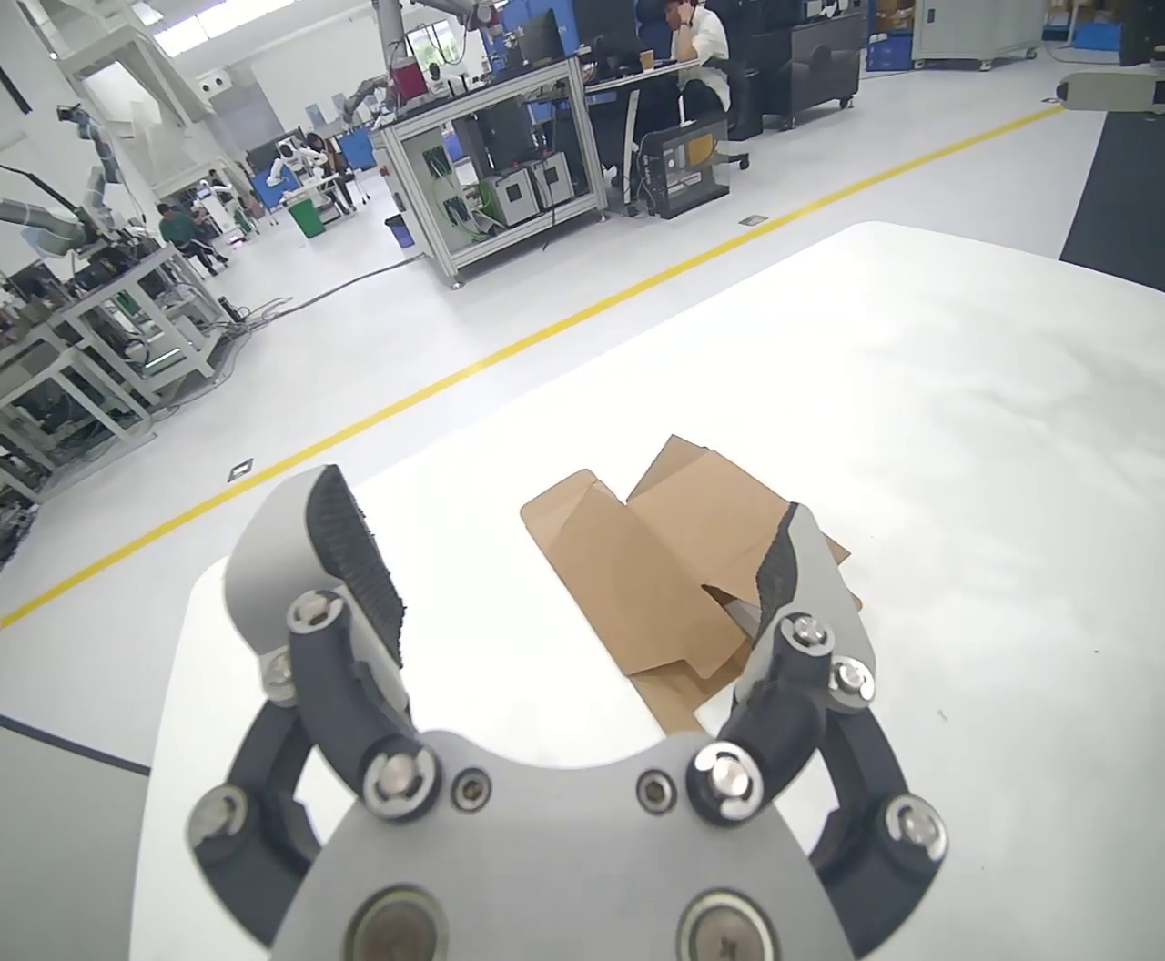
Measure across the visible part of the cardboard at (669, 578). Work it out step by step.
Real size ≈ 15.0 cm
Endpoints: (594, 629), (787, 500)
Apparent size = √((787 − 594)² + (629 − 500)²) = 232 px
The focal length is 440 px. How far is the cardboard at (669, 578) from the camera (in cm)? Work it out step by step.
Depth = focal length × real size / apparent size = 440 × 15.0 / 232 = 28.4 cm
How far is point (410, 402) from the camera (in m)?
1.95
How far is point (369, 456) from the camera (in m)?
1.75
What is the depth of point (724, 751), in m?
0.06
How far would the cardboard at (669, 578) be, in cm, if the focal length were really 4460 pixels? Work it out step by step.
Depth = focal length × real size / apparent size = 4460 × 15.0 / 232 = 288.4 cm
